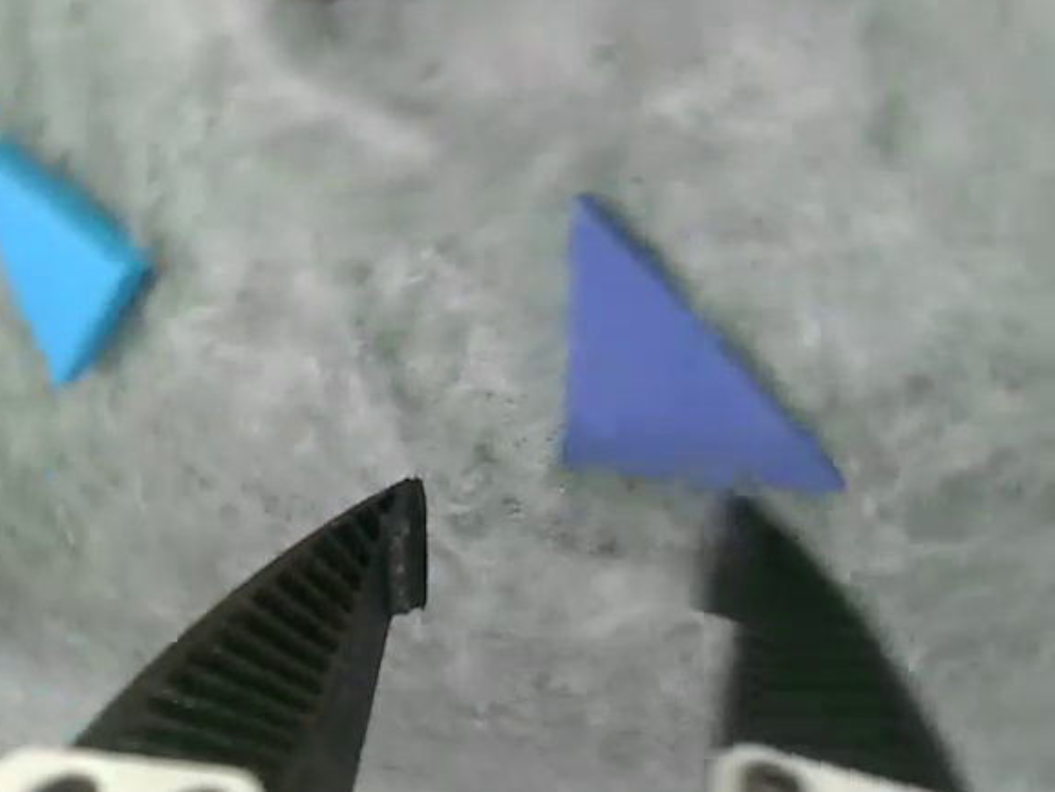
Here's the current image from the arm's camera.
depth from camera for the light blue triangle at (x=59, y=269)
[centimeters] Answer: It's 14.4 cm away.
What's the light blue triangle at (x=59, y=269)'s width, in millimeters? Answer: Around 21 mm, I'd say.
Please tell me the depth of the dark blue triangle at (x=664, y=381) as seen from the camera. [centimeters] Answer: Its depth is about 14.3 cm.
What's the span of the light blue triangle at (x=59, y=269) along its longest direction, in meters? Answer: Somewhere around 0.038 m.
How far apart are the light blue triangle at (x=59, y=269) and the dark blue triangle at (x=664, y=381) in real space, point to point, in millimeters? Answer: Estimated: 106 mm.
